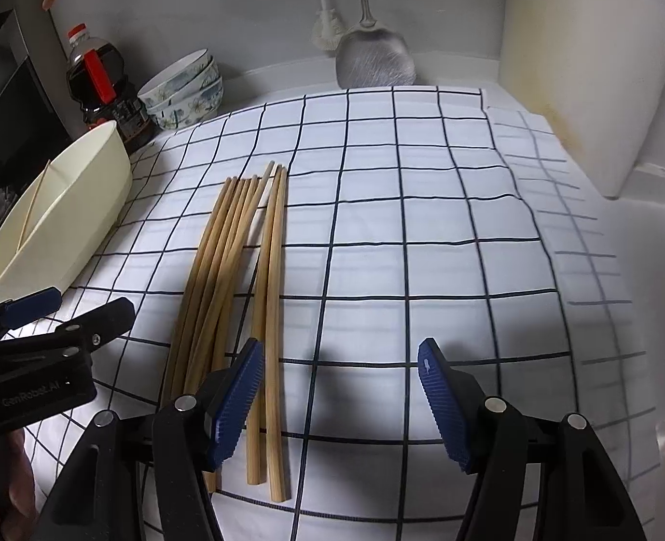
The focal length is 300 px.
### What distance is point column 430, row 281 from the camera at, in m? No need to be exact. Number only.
0.16

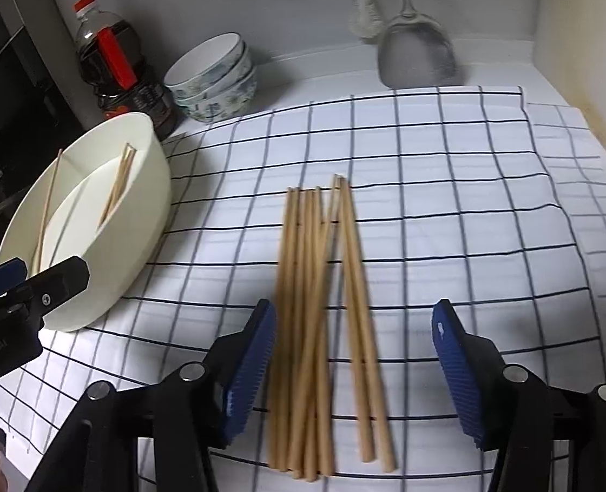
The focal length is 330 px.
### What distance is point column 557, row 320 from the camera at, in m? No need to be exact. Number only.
0.18

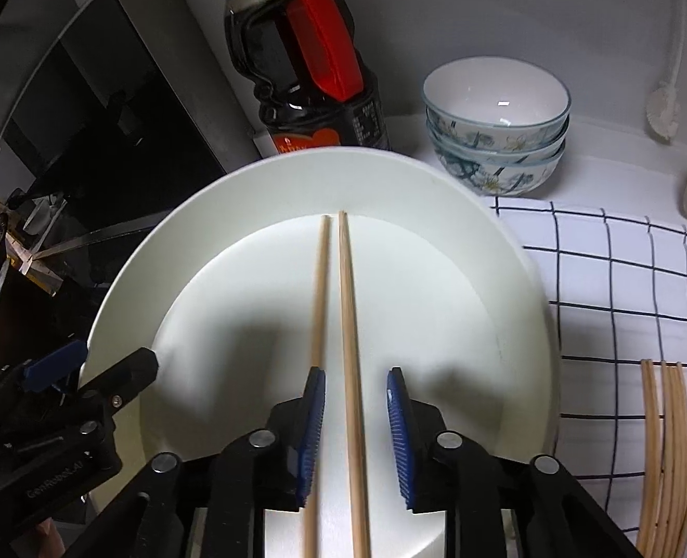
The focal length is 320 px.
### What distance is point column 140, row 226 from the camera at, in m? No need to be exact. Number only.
0.40

